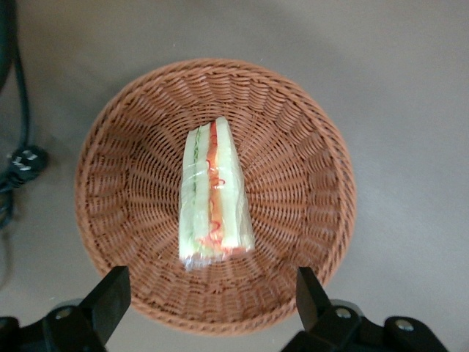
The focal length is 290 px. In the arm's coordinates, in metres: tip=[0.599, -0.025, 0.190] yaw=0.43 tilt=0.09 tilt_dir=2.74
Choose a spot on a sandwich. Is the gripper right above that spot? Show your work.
Sandwich: at (213, 199)
Going straight down, the gripper lands at: (224, 240)
Gap right in the picture ≈ -0.010 m
Gap up in the picture ≈ 0.029 m
Picture right, in the arm's axes = (cos(yaw), sin(yaw)) = (cos(0.43), sin(0.43)) = (0.909, 0.417)
Picture up, in the arm's axes = (-sin(yaw), cos(yaw)) = (-0.417, 0.909)
Move = gap right × picture right + gap up × picture up = -0.010 × (0.909, 0.417) + 0.029 × (-0.417, 0.909) = (-0.021, 0.022) m
Target = tip + move = (0.599, -0.025) + (-0.021, 0.022) = (0.578, -0.003) m
Distance to move = √((-0.021)² + 0.022²) = 0.030 m
Lined up (within 0.02 m)? 0.030 ≥ 0.02, so no
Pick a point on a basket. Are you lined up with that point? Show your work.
Basket: at (118, 147)
Going straight down, the gripper lands at: (224, 240)
Gap right in the picture ≈ -0.123 m
Gap up in the picture ≈ 0.074 m
Picture right, in the arm's axes = (cos(yaw), sin(yaw)) = (cos(0.43), sin(0.43)) = (0.909, 0.417)
Picture up, in the arm's axes = (-sin(yaw), cos(yaw)) = (-0.417, 0.909)
Move = gap right × picture right + gap up × picture up = -0.123 × (0.909, 0.417) + 0.074 × (-0.417, 0.909) = (-0.143, 0.016) m
Target = tip + move = (0.599, -0.025) + (-0.143, 0.016) = (0.456, -0.009) m
Distance to move = √((-0.143)² + 0.016²) = 0.144 m
Lined up (within 0.02 m)? 0.144 ≥ 0.02, so no
